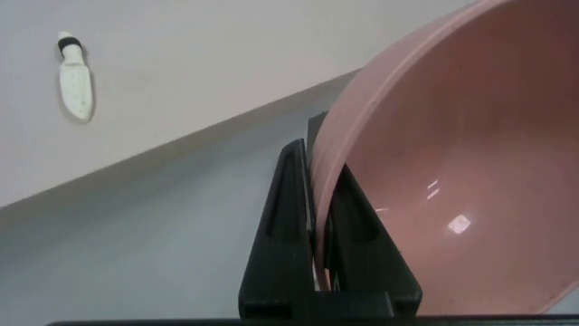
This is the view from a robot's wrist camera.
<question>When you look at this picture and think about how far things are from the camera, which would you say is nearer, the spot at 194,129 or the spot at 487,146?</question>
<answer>The spot at 487,146</answer>
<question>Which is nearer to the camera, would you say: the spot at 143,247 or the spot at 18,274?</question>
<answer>The spot at 18,274</answer>
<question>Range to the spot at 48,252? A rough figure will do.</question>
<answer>25 cm</answer>
